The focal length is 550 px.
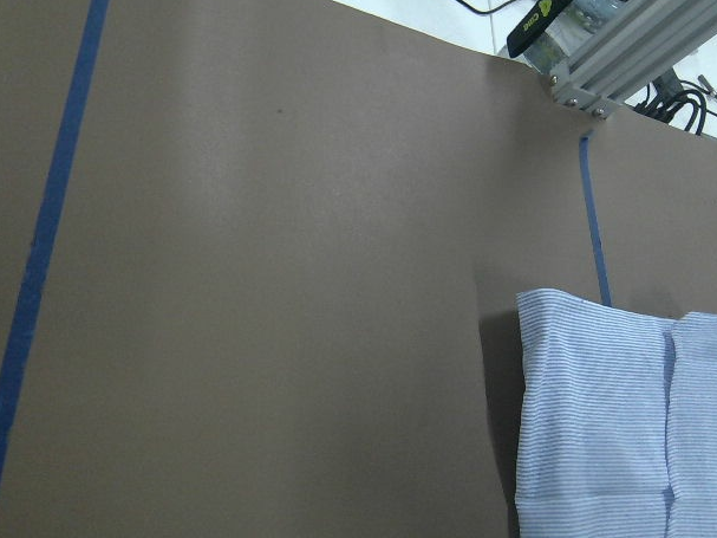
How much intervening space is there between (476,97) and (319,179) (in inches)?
6.96

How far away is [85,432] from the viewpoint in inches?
10.22

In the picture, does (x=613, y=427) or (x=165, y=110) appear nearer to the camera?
(x=165, y=110)

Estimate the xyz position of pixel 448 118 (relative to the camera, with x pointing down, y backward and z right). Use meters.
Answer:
(-0.119, -0.439, 0.071)

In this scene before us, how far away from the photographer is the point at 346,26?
42.7cm

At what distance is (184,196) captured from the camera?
1.059 feet

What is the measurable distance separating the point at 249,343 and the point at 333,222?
100 mm

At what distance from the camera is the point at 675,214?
524 millimetres

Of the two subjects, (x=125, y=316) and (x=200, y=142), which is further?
(x=200, y=142)

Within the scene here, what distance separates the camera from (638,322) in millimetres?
418

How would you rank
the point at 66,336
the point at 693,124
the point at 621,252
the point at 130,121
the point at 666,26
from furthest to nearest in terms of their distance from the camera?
the point at 693,124
the point at 621,252
the point at 666,26
the point at 130,121
the point at 66,336

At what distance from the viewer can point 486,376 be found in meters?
0.372

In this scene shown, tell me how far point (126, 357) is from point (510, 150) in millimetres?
334

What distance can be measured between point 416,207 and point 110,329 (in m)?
0.217

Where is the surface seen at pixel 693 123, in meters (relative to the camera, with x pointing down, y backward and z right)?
(-0.170, -0.646, 0.392)

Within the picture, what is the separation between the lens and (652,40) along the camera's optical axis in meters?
0.432

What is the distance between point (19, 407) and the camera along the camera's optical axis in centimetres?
25.2

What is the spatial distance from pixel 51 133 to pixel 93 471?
183 mm

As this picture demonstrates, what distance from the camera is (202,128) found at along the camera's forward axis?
344 millimetres

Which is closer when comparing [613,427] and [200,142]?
[200,142]

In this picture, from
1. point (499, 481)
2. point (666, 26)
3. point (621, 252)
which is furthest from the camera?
point (621, 252)

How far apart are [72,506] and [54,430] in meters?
0.035

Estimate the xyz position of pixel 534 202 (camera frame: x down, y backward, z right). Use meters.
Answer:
(-0.054, -0.448, 0.143)
